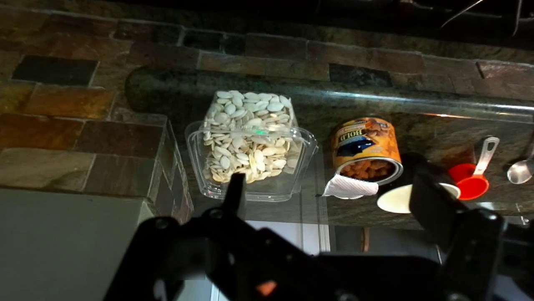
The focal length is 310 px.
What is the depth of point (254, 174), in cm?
43.7
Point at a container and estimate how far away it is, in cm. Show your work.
Position in the image: (366, 157)
Edge pixels: (333, 159), (396, 145)
Size in pixels = √((396 − 333)² + (159 − 145)²) = 65 px
Physical size ≈ 7.9 cm
Depth = focal length × physical size / size in pixels = 310 × 7.9 / 65 = 37.7 cm
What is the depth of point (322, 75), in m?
0.463
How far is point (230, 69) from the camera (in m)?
0.447
